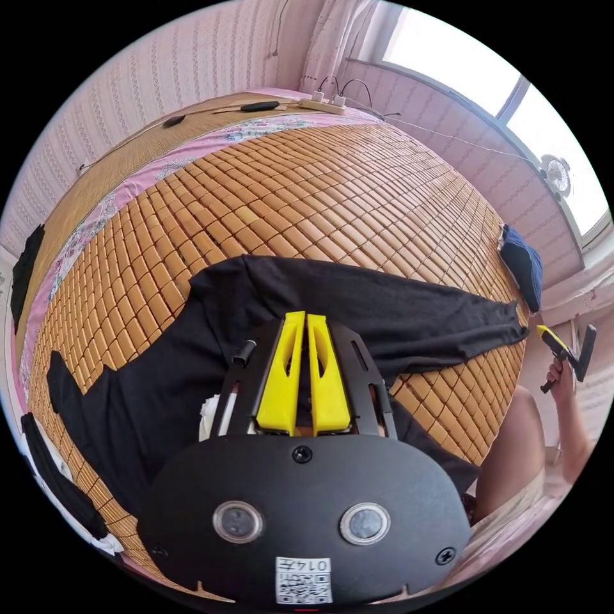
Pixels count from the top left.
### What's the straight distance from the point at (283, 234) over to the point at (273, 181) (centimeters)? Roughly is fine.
14 cm

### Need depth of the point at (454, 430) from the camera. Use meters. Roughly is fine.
0.20 m

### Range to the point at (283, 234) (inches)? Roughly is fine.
10 in

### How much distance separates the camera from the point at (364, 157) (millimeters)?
370 mm

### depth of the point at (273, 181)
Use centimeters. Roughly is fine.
29 cm

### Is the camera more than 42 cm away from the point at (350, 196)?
No

